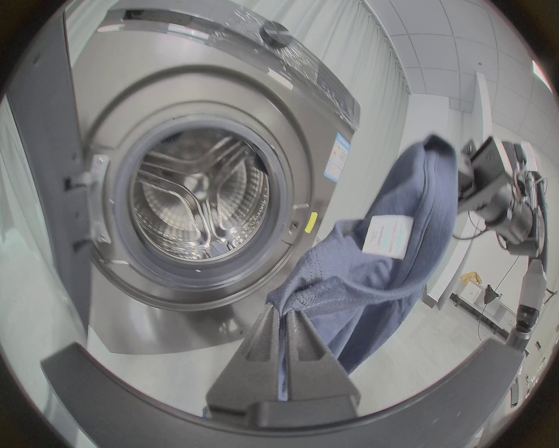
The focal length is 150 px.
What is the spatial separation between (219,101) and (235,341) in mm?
660

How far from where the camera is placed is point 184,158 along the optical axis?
0.404 m

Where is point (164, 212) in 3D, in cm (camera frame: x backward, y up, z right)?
(-43.0, 3.7, -38.1)

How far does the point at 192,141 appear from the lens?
39.8cm

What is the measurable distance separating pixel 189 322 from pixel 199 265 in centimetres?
15.3

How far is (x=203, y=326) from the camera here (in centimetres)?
32.8

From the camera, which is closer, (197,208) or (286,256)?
(286,256)

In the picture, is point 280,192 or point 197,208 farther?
point 197,208

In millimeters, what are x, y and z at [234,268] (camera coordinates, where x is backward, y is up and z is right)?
(-333, -103, -103)

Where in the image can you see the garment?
(384,257)

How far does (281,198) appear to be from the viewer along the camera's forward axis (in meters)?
0.311

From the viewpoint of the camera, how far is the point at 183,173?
417 millimetres

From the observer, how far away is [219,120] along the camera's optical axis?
0.187m

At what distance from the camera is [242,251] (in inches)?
14.77

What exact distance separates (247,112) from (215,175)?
31.5 centimetres

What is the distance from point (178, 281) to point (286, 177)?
30.2 cm

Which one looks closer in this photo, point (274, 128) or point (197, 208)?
point (274, 128)

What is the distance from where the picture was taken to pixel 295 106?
23.2cm
